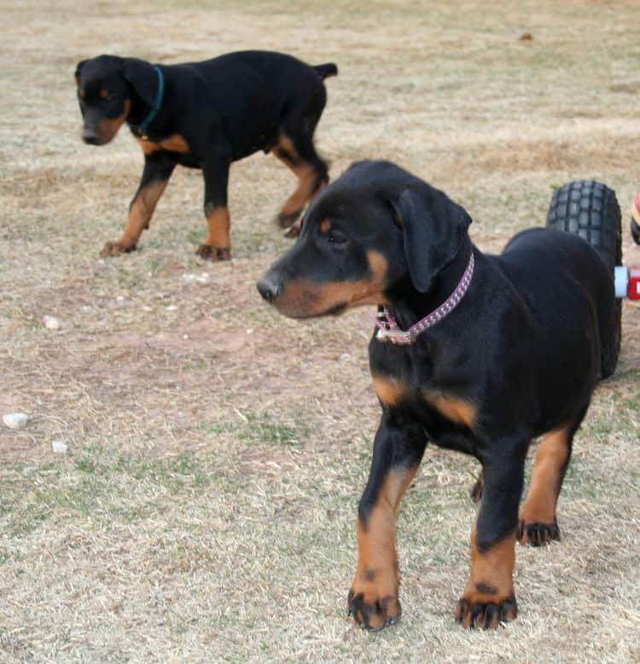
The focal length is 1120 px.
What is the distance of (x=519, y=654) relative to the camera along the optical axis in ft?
9.98

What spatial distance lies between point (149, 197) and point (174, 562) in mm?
3757

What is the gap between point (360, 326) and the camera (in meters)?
5.63

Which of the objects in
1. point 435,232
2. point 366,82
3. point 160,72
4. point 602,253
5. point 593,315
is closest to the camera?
point 435,232

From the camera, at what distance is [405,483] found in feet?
10.8

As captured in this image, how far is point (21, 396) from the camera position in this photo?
15.8ft

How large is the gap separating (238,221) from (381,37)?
10746mm

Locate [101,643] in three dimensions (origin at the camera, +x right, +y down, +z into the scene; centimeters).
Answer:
(-61, 88, 314)

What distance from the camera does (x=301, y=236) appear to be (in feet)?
10.2

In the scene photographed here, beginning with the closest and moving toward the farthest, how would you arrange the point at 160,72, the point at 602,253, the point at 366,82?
the point at 602,253, the point at 160,72, the point at 366,82

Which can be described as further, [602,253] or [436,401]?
[602,253]

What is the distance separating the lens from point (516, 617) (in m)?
3.20

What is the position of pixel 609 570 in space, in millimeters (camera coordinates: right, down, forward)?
(896, 739, 3465)

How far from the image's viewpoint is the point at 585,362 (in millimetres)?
3531

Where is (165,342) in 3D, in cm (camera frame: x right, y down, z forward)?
(-75, 5, 546)

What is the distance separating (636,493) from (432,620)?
109 centimetres

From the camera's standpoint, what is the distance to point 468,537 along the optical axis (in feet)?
12.0

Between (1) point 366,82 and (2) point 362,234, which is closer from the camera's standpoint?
(2) point 362,234

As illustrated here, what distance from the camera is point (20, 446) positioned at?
437 centimetres

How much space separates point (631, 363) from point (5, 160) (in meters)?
6.04

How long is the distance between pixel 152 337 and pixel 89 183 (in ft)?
11.4

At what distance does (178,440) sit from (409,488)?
3.20 ft

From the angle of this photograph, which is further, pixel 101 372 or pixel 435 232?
pixel 101 372
